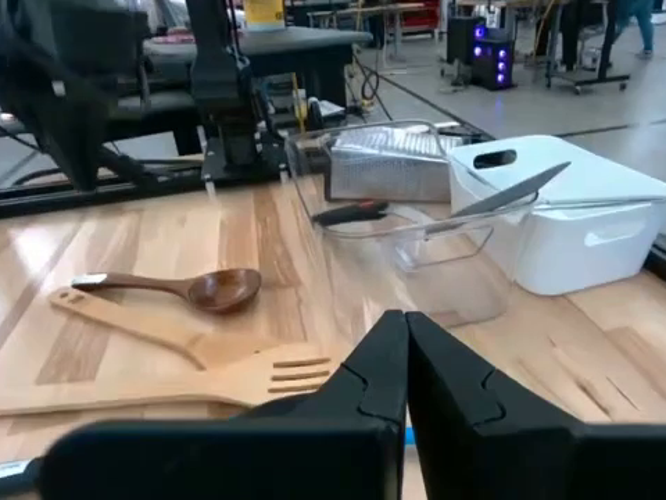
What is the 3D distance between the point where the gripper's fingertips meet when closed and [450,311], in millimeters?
269

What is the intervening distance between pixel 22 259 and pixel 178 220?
0.174 m

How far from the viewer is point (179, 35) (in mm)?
1193

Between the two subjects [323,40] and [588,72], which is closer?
[323,40]

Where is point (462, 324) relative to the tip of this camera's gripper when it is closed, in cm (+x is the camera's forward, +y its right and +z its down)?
(26.3, 9.1, 4.3)

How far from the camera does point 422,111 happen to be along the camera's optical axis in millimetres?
3951

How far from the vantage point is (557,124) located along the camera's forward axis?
3462mm

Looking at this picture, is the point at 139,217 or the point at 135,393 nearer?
the point at 135,393

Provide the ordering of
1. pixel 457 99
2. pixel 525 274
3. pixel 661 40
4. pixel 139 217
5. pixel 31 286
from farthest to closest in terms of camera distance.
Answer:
pixel 661 40 > pixel 457 99 > pixel 139 217 > pixel 31 286 > pixel 525 274

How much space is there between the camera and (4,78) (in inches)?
11.86

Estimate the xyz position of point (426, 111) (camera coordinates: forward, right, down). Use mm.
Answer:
(3950, 835, -1222)

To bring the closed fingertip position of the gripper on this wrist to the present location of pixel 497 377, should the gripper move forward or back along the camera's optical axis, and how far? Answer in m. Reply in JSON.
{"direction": "back", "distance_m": 0.039}

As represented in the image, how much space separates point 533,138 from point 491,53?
437.9 centimetres

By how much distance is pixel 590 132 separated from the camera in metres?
3.345

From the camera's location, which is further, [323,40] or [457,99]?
[457,99]

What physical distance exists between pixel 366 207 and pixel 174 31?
3.457 ft

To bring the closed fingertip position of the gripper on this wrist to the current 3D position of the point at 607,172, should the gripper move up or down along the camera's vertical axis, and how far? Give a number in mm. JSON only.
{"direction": "up", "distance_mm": 96}

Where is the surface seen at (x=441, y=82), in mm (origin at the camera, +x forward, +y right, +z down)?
(4738, 1166, -1781)

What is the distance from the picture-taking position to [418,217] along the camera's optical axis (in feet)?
1.776

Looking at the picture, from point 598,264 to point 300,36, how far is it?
3.139 feet

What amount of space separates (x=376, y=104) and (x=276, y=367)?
157.04 inches

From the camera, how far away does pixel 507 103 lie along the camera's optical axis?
4.107 metres

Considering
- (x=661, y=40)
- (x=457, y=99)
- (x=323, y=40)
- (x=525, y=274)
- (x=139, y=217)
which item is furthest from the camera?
(x=661, y=40)

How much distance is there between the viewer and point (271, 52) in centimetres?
101.9

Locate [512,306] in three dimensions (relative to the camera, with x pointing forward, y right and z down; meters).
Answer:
(0.384, 0.157, 0.049)

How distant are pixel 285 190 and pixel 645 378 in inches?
19.26

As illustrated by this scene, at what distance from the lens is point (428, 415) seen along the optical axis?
0.078 metres
